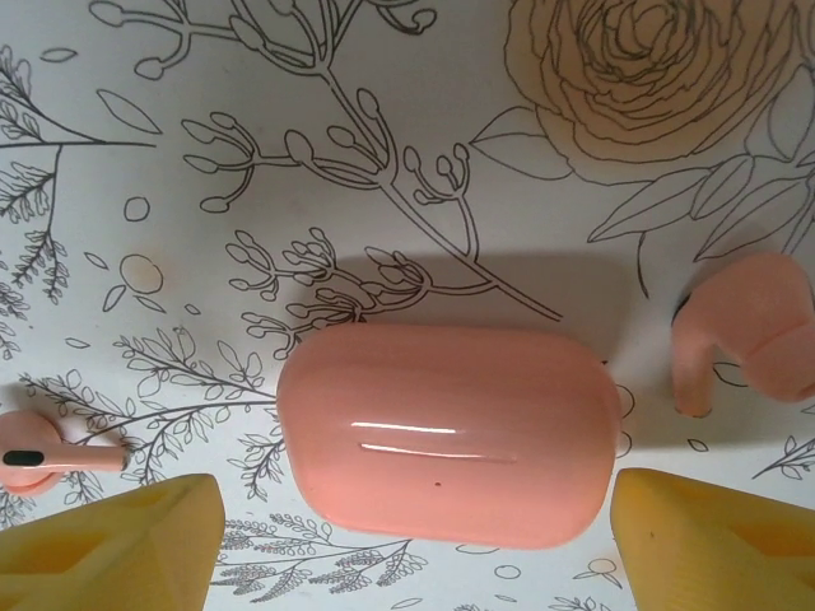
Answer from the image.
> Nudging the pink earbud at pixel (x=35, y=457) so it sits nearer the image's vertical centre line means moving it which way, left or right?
right
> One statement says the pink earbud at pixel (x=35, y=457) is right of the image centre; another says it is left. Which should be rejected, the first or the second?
the first
